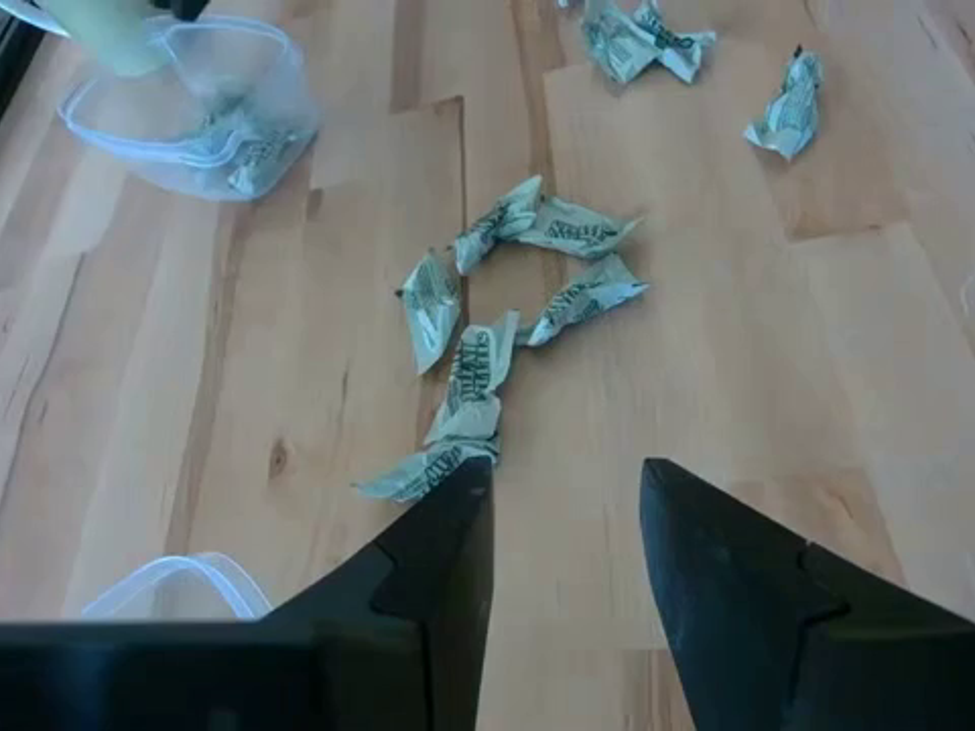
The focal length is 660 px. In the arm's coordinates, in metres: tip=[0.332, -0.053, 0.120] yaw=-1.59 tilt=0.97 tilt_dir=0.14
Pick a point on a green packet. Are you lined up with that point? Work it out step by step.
Green packet: at (429, 293)
Spot straight below the gripper: (629, 642)
Error right in the image ≈ -0.070 m
Error up in the image ≈ 0.143 m
Image right, in the arm's axes = (cos(yaw), sin(yaw)) = (cos(-1.59), sin(-1.59)) = (-0.019, -1.000)
Image up, in the arm's axes = (-sin(yaw), cos(yaw)) = (1.000, -0.019)
Move = error right × image right + error up × image up = -0.070 × (-0.019, -1.000) + 0.143 × (1.000, -0.019) = (0.144, 0.067) m
Goal = tip + move = (0.332, -0.053) + (0.144, 0.067) = (0.476, 0.014) m
Distance to move = √(0.144² + 0.067²) = 0.159 m
Lined up (within 0.02 m)? 0.159 ≥ 0.02, so no
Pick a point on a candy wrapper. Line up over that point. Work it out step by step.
Candy wrapper: at (781, 133)
Spot straight below the gripper: (629, 642)
Error right in the image ≈ 0.085 m
Error up in the image ≈ 0.192 m
Image right, in the arm's axes = (cos(yaw), sin(yaw)) = (cos(-1.59), sin(-1.59)) = (-0.019, -1.000)
Image up, in the arm's axes = (-sin(yaw), cos(yaw)) = (1.000, -0.019)
Move = error right × image right + error up × image up = 0.085 × (-0.019, -1.000) + 0.192 × (1.000, -0.019) = (0.190, -0.089) m
Goal = tip + move = (0.332, -0.053) + (0.190, -0.089) = (0.522, -0.142) m
Distance to move = √(0.190² + (-0.089)²) = 0.210 m
Lined up to begin with (within 0.02 m)? 0.210 ≥ 0.02, so no
